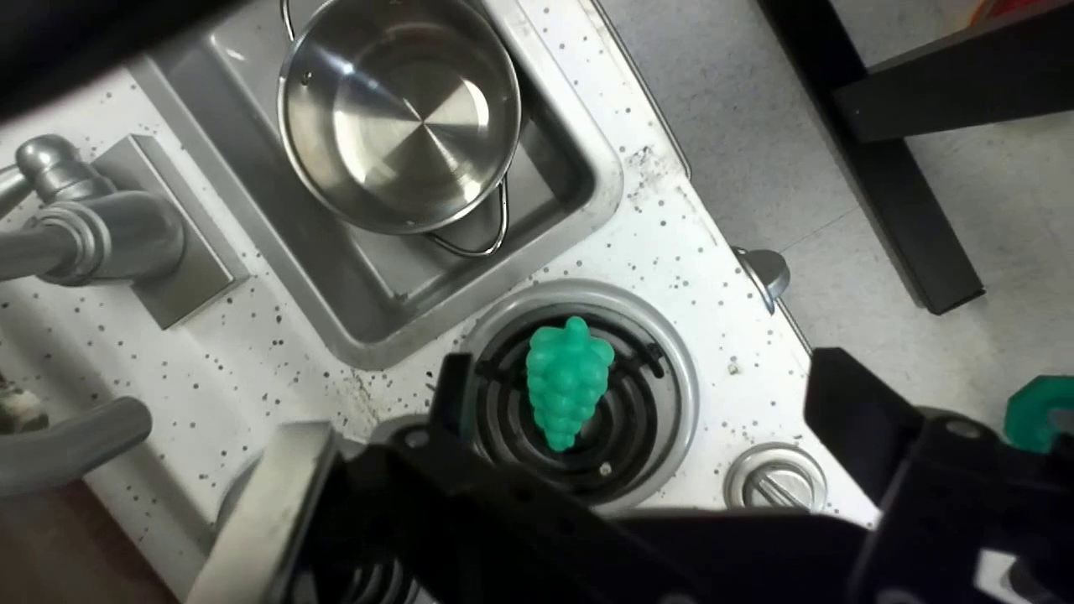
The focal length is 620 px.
<question>Need depth of the grapes at (571,382) from the camera. (in centimeters)</question>
<answer>approx. 26.8 centimeters</answer>
<question>Give me the width of the grapes at (571,382), please. (in centimeters)</question>
<answer>approx. 3.7 centimeters</answer>
